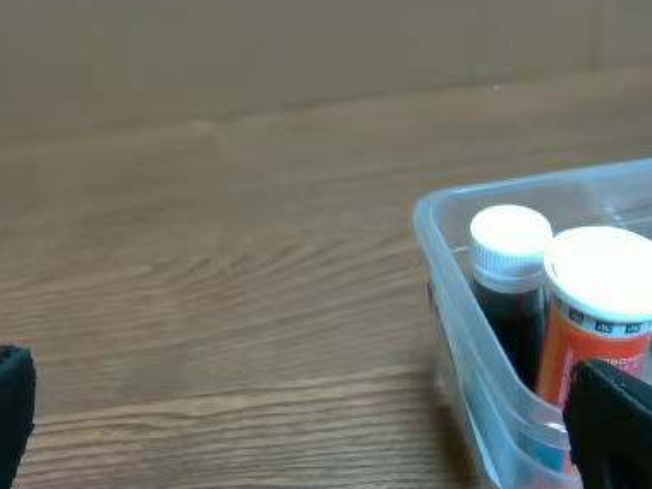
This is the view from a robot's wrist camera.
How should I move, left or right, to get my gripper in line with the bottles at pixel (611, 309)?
Right.
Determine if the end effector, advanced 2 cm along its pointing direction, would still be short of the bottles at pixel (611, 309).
Yes.
